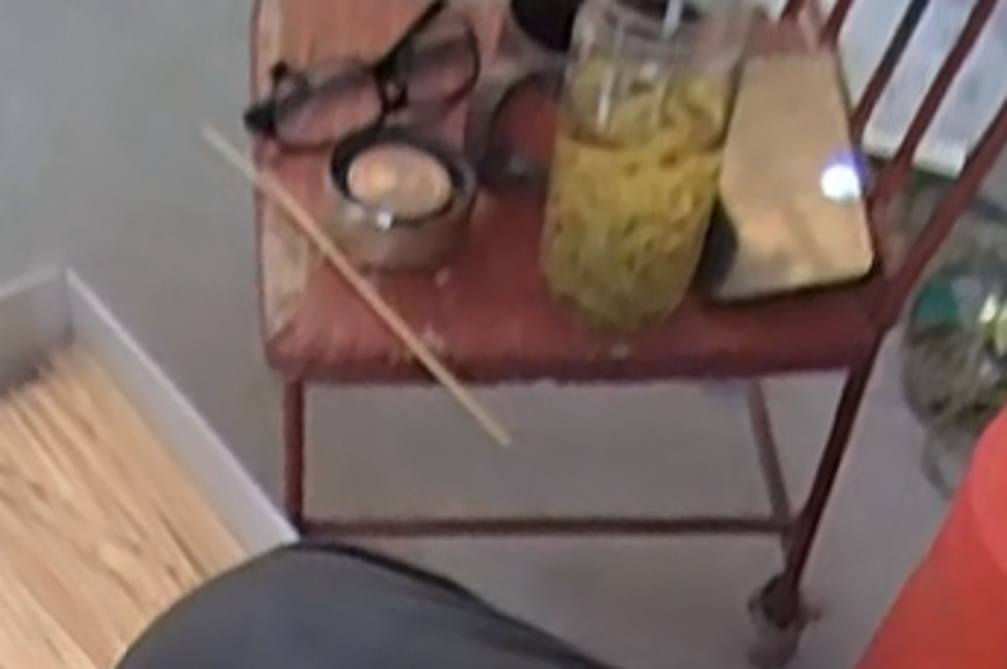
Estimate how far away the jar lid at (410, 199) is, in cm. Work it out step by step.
Edge pixels: (392, 124), (392, 274)
Physical size ≈ 6.7 cm
Size in pixels = 274 − 124 = 150 px
Focal length ≈ 1710 px
Depth = focal length × physical size / size in pixels = 1710 × 6.7 / 150 = 76.4 cm
